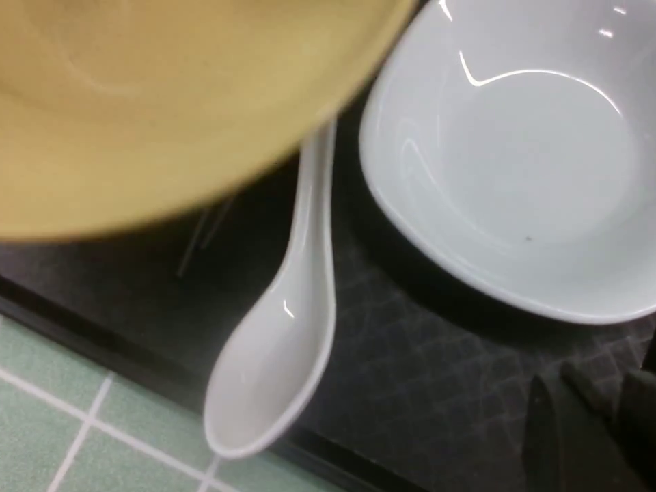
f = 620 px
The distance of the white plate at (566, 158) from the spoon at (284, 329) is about 12.8 cm.
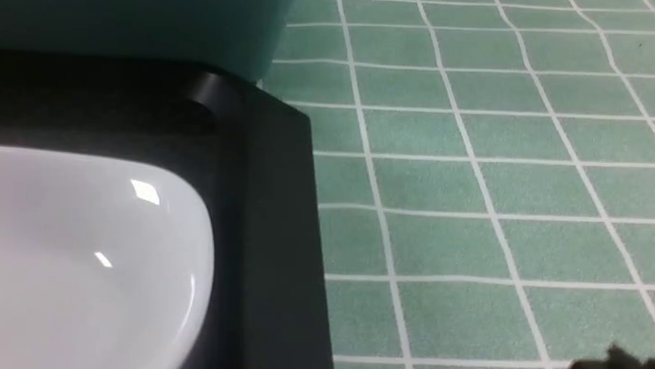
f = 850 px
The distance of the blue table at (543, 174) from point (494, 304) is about 9.4 cm.
